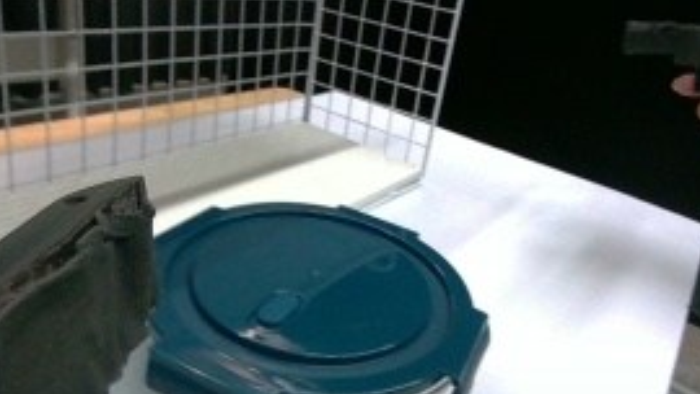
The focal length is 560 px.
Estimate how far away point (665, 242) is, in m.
0.532
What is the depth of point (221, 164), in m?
0.481
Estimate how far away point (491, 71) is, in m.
1.385
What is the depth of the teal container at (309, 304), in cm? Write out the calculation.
Physical span ≈ 13.7 cm
Opposite edges: (154, 339), (488, 339)
Apparent span = 488 - 154 = 334 px
Depth = focal length * physical span / apparent span = 560 * 13.7 / 334 = 23.0 cm
